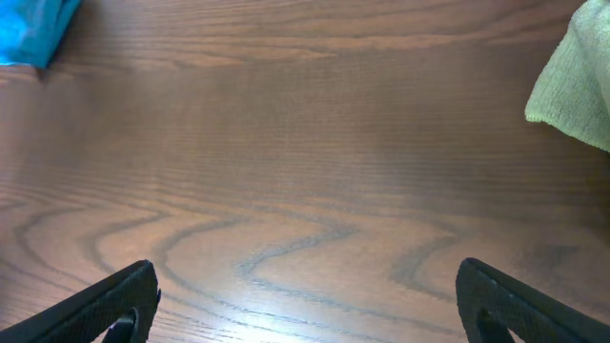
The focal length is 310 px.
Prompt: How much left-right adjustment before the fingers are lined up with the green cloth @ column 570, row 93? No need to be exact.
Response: 0.21 m to the right

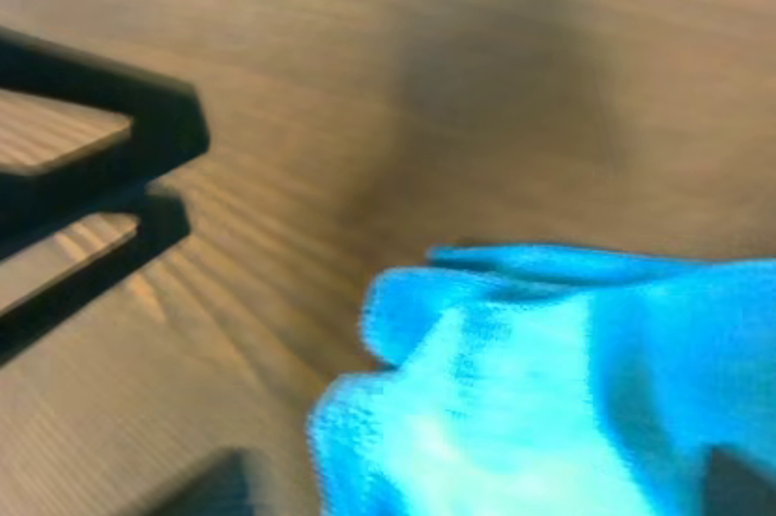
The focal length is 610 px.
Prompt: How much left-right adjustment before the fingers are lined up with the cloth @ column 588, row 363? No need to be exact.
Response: 0.03 m to the right

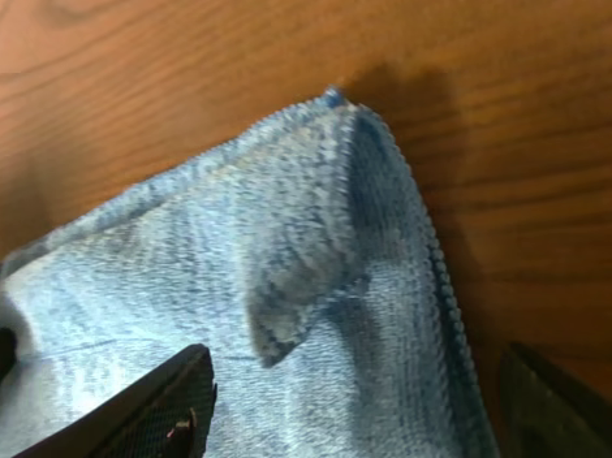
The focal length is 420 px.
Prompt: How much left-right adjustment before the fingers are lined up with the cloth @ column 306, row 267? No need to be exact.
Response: 0.01 m to the left

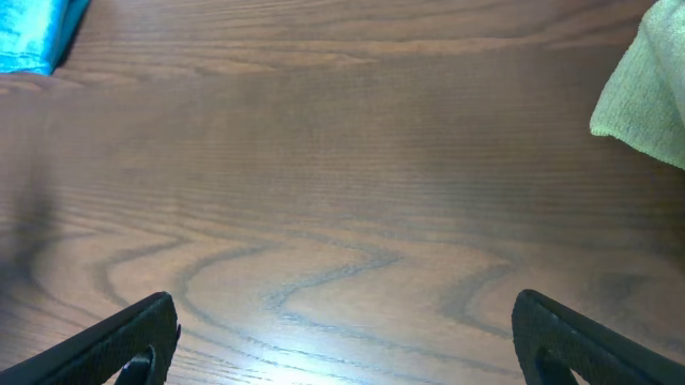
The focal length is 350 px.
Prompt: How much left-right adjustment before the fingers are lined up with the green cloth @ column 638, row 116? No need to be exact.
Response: 0.21 m to the right

